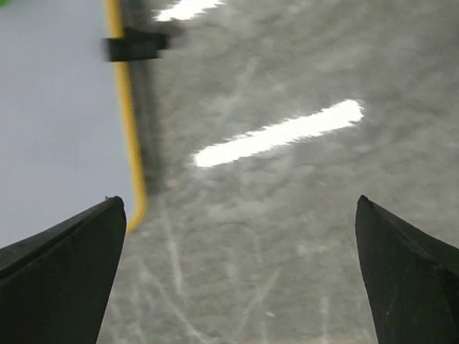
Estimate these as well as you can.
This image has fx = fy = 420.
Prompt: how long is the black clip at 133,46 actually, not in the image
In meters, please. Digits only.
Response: 0.039

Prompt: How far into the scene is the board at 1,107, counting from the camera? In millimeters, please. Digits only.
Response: 240

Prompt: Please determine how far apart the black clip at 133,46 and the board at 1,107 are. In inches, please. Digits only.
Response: 3.4

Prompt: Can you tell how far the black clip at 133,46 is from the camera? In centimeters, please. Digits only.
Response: 23.6

